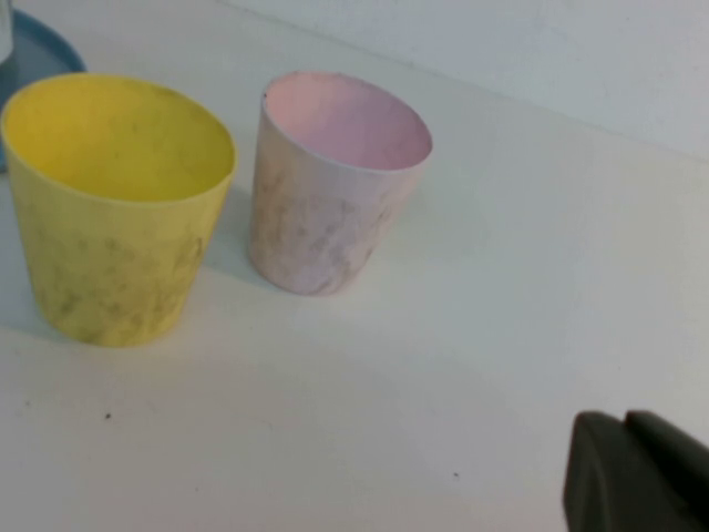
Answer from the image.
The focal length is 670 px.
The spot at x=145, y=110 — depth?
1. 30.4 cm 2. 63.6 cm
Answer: 1
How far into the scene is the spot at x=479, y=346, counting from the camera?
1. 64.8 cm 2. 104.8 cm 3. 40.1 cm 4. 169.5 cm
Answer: 3
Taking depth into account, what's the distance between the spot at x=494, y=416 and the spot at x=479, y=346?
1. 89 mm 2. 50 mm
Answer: 2
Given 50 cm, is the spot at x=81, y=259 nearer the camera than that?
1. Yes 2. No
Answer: 1
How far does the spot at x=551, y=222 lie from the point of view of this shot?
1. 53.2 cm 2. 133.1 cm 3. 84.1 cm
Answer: 1
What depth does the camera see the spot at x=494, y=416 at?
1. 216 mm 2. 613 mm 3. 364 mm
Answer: 3
